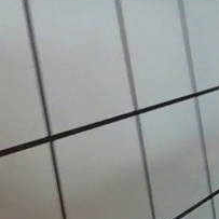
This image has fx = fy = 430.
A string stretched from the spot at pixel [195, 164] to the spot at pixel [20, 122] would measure twenty-two centimetres.
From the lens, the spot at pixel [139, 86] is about thirty-six centimetres away.
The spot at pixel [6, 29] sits twenty-six centimetres from the camera.
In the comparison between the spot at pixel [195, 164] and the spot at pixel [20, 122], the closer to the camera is the spot at pixel [20, 122].
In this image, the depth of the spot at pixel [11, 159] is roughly twenty-five centimetres.
